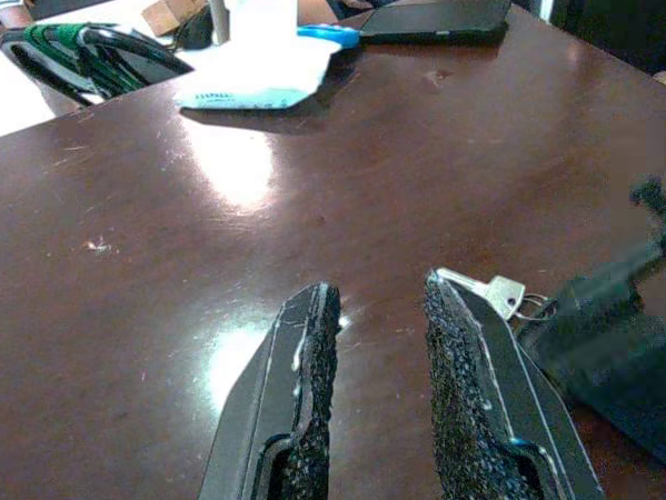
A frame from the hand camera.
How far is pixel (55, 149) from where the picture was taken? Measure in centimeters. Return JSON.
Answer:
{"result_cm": 48.6}
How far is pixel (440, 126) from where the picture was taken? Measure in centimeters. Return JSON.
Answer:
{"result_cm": 38.2}
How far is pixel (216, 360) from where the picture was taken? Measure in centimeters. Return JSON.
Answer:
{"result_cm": 27.2}
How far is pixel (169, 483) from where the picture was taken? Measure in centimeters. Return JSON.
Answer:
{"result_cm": 22.6}
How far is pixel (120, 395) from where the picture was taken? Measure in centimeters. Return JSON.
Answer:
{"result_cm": 26.4}
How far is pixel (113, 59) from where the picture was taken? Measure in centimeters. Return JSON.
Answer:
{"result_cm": 66.6}
